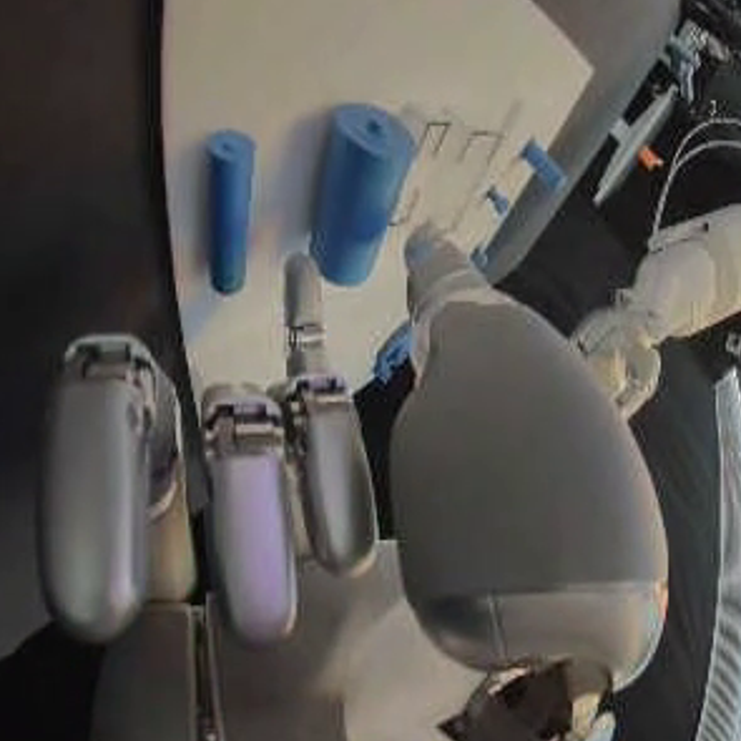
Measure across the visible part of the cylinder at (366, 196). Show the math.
Real span ≈ 3.0 cm
Edge pixels: (319, 187), (395, 203)
Span in pixels = sqrt((395 - 319)^2 + (203 - 187)^2) = 78 px
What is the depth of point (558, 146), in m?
0.36
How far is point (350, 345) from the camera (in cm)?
30.9
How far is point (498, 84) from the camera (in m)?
0.18
